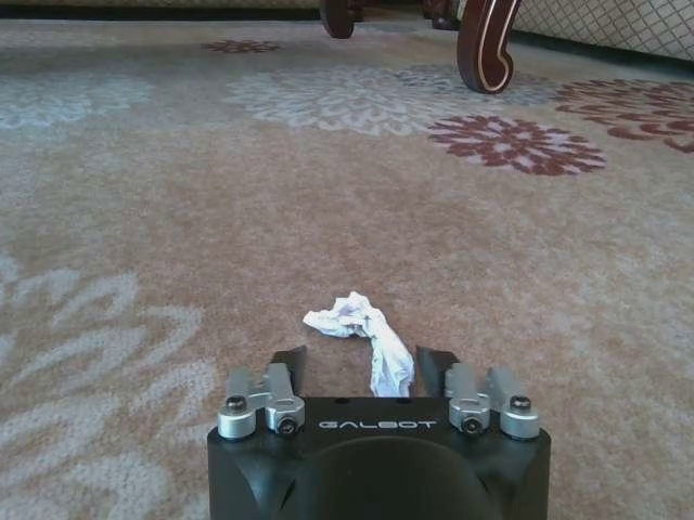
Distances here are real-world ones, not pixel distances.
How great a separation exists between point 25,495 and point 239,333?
4.39 inches

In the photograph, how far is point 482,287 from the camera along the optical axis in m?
0.281

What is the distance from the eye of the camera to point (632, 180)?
44.2 centimetres

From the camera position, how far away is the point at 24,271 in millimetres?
277

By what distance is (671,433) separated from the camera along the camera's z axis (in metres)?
0.195

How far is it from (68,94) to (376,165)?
505 millimetres

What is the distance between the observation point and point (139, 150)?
0.461 m

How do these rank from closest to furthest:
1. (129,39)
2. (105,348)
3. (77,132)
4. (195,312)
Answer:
(105,348) < (195,312) < (77,132) < (129,39)

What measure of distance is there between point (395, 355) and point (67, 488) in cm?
14.5

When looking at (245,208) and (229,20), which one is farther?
(229,20)

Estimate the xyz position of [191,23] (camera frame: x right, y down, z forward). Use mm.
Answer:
(-520, -830, 1462)

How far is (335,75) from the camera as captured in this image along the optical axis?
805mm

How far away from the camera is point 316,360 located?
8.85 inches

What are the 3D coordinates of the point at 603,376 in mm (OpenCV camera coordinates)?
(138, 60, 222)

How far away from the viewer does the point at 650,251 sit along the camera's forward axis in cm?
32.6

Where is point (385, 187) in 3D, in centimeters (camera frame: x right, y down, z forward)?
(4.2, -7.0, 40.2)

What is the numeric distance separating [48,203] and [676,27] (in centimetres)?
117.5

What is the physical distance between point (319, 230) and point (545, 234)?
0.183 metres

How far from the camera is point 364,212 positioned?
1.184 feet

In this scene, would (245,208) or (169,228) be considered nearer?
(169,228)

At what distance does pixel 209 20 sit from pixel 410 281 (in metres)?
1.613

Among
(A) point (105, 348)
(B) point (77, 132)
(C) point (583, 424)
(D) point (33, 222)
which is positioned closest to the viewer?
(C) point (583, 424)

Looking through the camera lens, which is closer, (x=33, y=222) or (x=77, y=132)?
(x=33, y=222)
